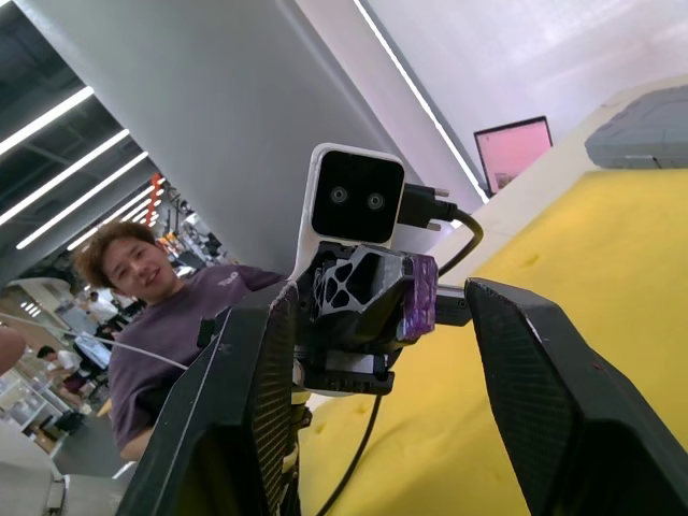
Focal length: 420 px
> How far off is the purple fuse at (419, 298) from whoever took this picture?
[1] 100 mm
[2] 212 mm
1
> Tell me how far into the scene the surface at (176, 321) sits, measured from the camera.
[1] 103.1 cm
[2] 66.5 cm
1
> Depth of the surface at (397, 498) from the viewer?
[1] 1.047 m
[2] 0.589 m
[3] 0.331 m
3
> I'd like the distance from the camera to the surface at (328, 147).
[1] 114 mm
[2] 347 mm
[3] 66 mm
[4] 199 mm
4
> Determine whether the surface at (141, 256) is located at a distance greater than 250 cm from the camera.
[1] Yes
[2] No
2
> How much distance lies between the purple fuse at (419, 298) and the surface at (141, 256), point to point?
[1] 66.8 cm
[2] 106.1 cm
2
